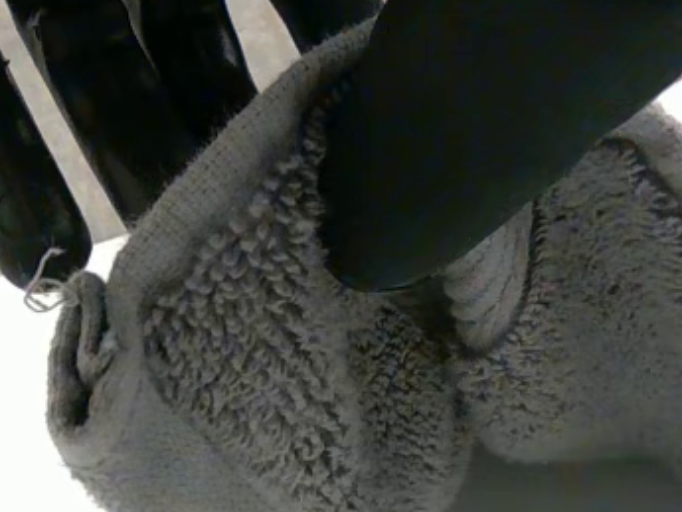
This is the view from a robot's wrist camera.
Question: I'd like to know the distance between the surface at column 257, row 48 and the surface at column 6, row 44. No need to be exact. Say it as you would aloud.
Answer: two hundred fifteen millimetres

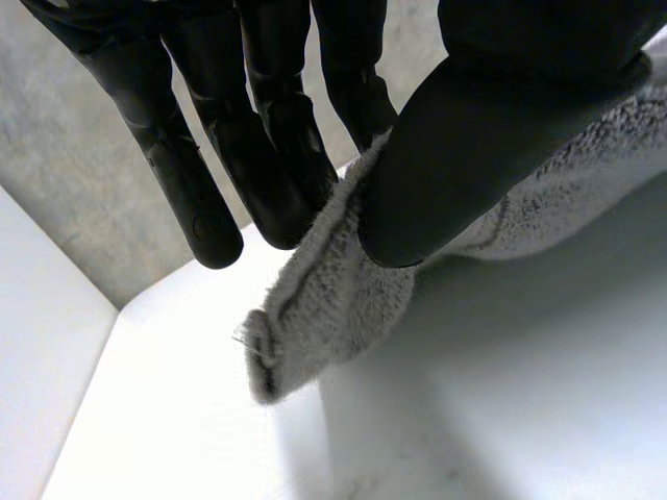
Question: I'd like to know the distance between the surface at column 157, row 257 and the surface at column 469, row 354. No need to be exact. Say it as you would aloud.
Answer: five hundred eighty-eight millimetres

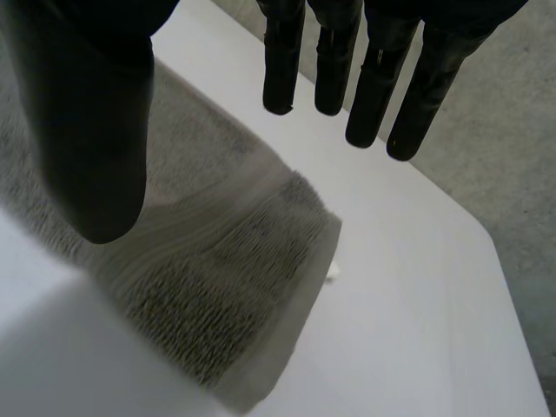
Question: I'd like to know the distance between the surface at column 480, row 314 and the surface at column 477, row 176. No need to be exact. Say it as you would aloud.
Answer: three hundred twenty-eight millimetres

